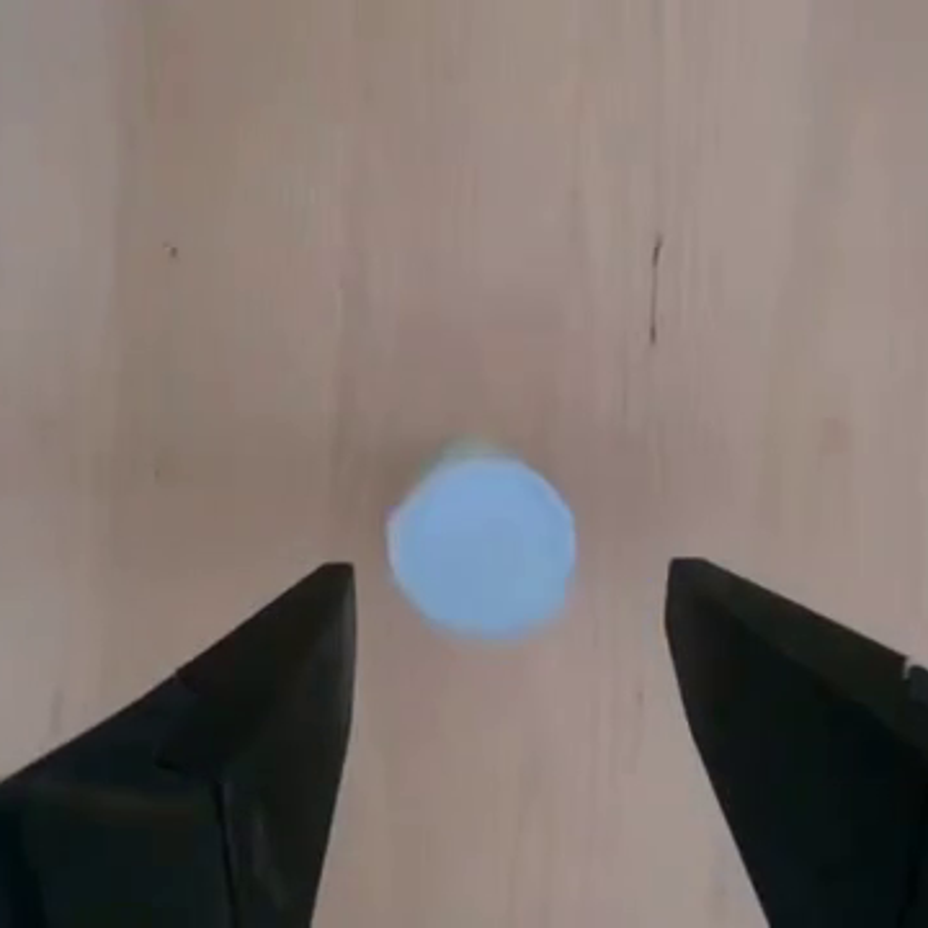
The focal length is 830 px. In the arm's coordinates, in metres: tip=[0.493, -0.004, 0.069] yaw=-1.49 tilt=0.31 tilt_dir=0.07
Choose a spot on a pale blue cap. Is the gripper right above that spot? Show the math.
Pale blue cap: at (483, 542)
Where the gripper would land: (515, 581)
Gap right in the picture: about -0.005 m
Gap up in the picture: about 0.005 m
Picture right, in the arm's axes = (cos(yaw), sin(yaw)) = (cos(-1.49), sin(-1.49)) = (0.081, -0.997)
Picture up, in the arm's axes = (-sin(yaw), cos(yaw)) = (0.997, 0.081)
Move = gap right * picture right + gap up * picture up = -0.005 * (0.081, -0.997) + 0.005 * (0.997, 0.081) = (0.005, 0.005) m
New position = tip + move = (0.493, -0.004) + (0.005, 0.005) = (0.498, 0.001) m
Distance to move = sqrt(0.005^2 + 0.005^2) = 0.007 m
Lined up (within 0.02 m)? 0.007 < 0.02, so yes
